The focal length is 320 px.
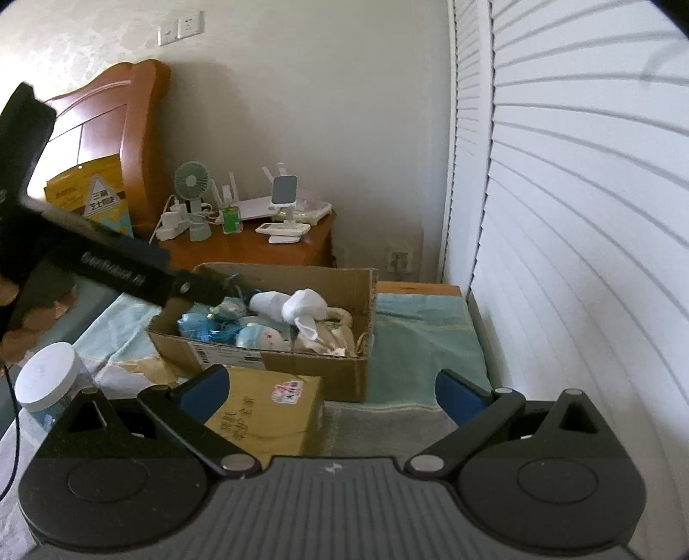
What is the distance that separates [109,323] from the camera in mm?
425

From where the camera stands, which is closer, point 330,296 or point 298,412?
point 298,412

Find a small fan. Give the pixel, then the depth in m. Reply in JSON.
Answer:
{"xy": [191, 181], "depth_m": 0.755}

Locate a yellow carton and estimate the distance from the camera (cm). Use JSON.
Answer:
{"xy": [271, 409], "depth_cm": 22.3}

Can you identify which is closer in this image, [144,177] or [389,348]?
[389,348]

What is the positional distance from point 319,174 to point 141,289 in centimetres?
86.5

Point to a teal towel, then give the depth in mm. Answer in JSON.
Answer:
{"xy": [417, 336], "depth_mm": 366}

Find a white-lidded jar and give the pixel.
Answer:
(47, 377)

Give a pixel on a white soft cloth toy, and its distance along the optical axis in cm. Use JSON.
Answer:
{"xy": [301, 307], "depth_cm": 32.4}

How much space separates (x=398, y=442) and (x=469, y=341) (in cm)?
16.4

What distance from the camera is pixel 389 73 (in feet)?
2.388

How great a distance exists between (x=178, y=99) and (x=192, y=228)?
485 millimetres

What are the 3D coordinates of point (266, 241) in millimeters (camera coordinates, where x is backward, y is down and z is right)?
(-779, -138, -165)

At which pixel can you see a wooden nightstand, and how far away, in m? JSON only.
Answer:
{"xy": [258, 247], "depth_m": 0.750}

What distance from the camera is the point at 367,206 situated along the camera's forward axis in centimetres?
95.9

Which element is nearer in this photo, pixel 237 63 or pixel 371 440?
pixel 371 440

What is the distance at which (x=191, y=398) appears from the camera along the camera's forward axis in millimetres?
103

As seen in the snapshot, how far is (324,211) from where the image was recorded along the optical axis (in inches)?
34.25

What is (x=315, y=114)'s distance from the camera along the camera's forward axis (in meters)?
0.829

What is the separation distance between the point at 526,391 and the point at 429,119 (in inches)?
31.23

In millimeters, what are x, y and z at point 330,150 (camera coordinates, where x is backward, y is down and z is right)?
(-882, -428, -10)

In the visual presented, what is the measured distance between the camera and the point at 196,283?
0.186 metres

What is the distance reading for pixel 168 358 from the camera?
30.9 centimetres
